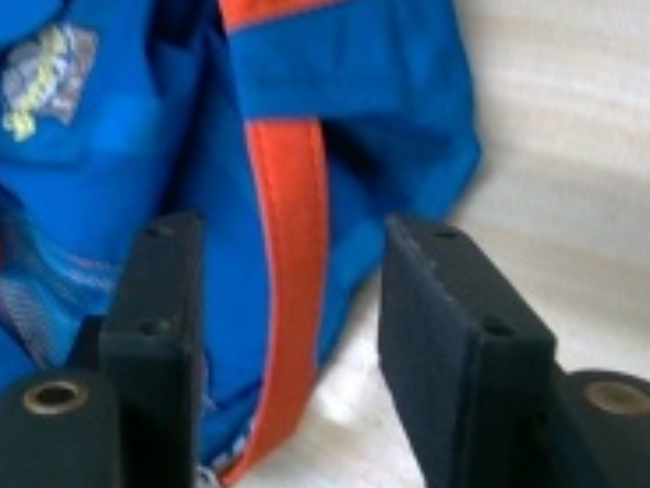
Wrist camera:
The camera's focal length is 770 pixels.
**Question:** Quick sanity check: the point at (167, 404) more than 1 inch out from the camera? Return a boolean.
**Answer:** true

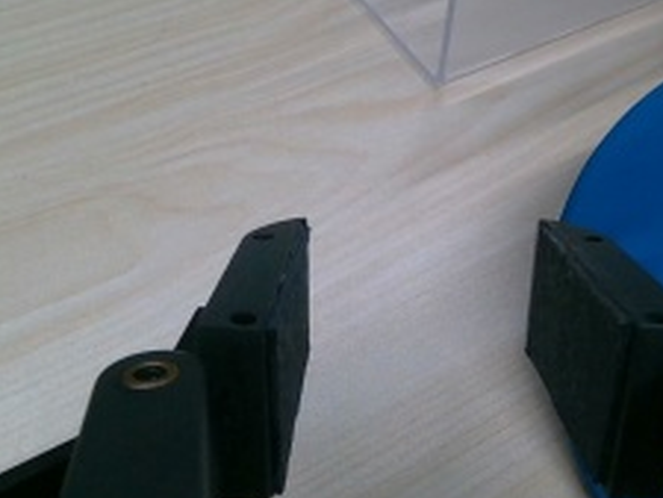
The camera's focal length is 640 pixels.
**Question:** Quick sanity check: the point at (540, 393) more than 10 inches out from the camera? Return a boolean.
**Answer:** false

